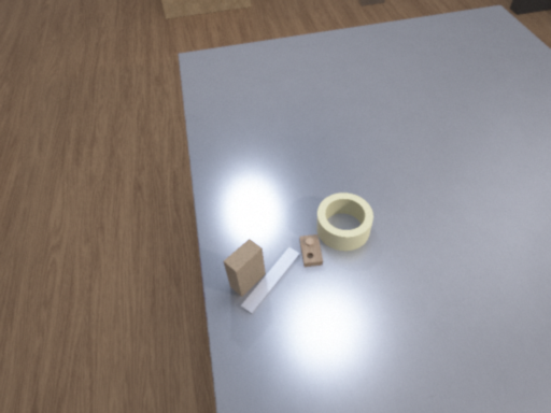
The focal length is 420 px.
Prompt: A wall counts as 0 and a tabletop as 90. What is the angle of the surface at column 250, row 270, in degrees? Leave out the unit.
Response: 0

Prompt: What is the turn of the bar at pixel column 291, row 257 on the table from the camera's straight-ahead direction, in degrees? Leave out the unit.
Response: 39

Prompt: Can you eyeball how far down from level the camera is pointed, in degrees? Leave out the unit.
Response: 52

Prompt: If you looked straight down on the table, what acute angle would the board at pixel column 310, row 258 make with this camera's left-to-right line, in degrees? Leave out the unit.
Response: 84

